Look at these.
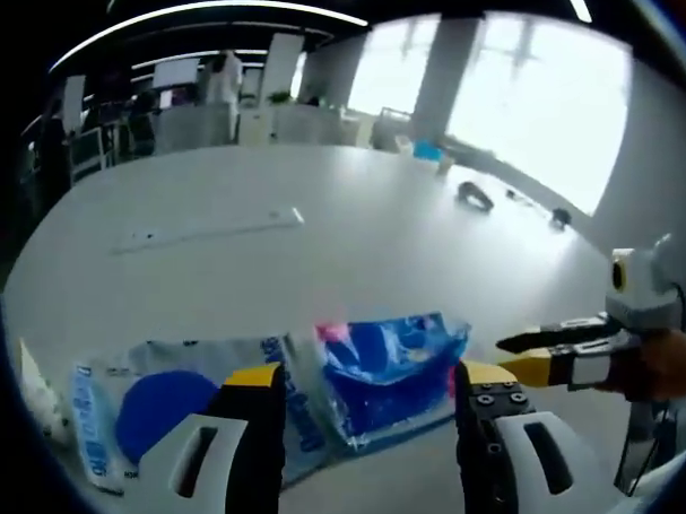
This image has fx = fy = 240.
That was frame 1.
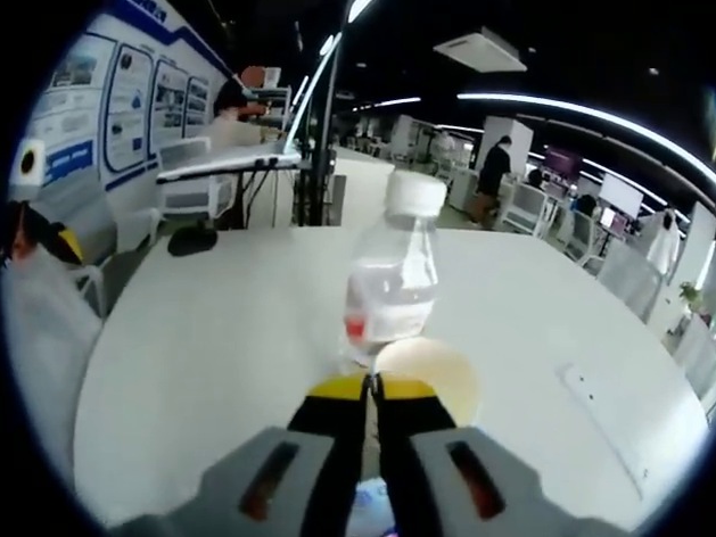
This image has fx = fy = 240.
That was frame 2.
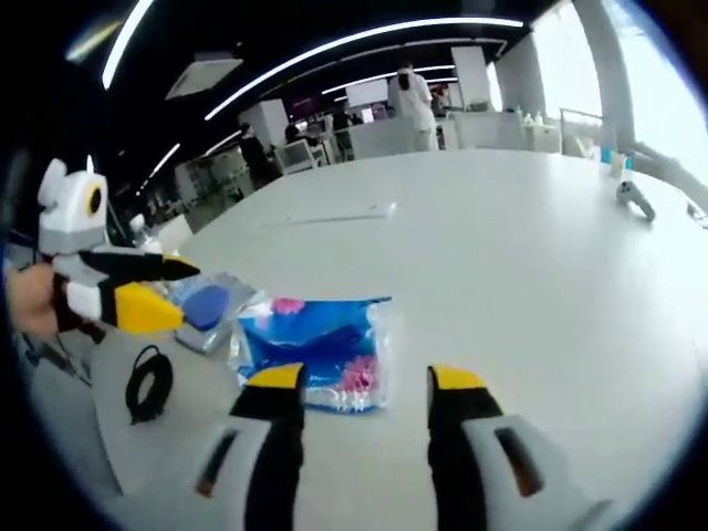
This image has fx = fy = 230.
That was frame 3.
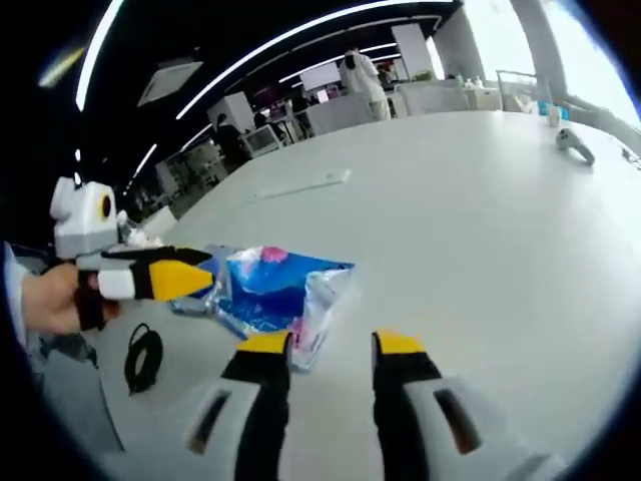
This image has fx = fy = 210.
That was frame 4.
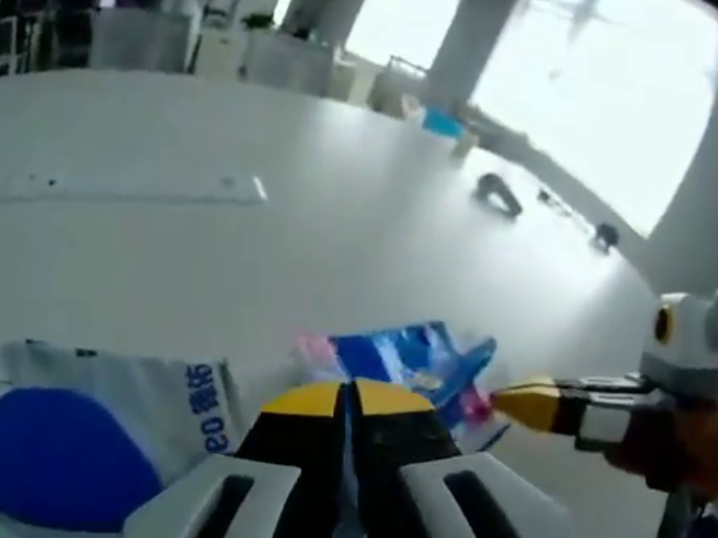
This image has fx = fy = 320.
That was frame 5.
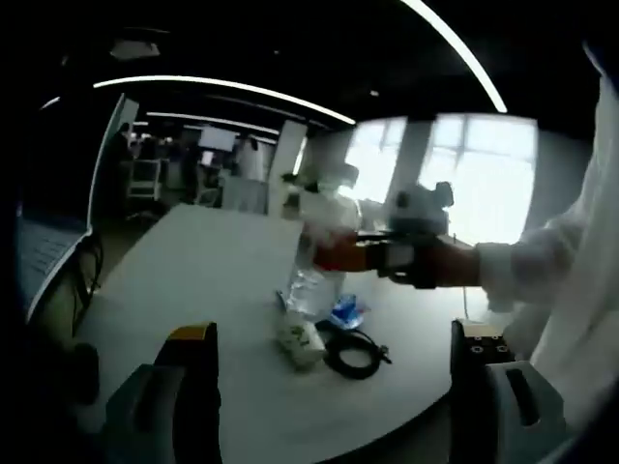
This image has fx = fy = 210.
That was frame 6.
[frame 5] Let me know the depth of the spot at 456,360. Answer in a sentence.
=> Its depth is about 19.9 cm.
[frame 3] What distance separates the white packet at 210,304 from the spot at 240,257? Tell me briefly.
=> About 14.7 cm.
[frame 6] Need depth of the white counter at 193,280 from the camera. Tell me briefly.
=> Roughly 40.6 cm.
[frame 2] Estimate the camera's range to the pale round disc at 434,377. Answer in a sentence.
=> It's about 13.4 cm away.
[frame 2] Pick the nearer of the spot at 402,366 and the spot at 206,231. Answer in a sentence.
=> That would be the spot at 402,366.
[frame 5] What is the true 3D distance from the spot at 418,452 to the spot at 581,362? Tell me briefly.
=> Around 38.0 cm.
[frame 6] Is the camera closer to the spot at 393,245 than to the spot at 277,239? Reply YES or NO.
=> YES
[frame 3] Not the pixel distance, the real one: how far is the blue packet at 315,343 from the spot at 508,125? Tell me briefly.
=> Straight line: 151.3 cm.
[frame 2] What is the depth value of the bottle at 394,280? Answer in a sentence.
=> I'd estimate 13.0 cm.
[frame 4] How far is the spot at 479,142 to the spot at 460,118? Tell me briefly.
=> Around 30.3 cm, point to point.
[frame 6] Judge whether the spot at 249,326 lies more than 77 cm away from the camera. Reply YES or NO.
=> NO
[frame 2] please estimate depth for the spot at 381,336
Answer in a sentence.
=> It's 14.1 cm away.
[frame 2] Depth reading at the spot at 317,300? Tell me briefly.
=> Roughly 29.0 cm.
